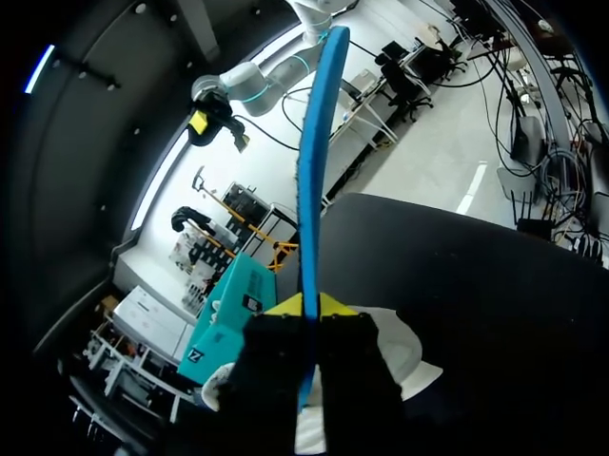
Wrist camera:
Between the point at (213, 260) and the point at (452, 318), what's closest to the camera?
the point at (452, 318)

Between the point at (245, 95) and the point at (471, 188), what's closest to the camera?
the point at (245, 95)

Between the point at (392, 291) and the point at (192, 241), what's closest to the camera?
the point at (392, 291)

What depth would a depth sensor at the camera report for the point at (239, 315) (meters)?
around 0.385m

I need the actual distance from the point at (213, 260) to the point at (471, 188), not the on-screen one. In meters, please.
around 3.255m

